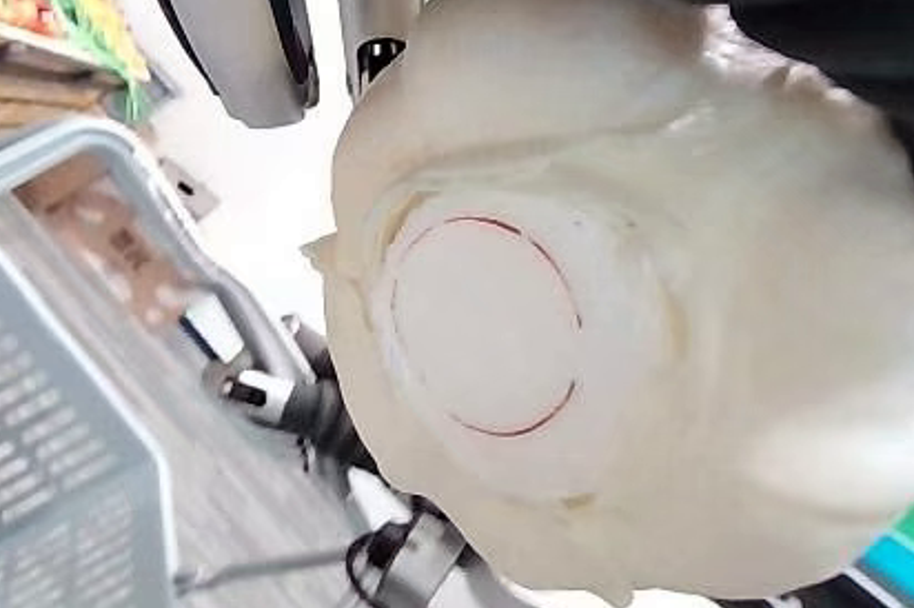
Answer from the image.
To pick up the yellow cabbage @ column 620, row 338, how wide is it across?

9.0 centimetres

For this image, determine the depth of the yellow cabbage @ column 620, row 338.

8.3 centimetres

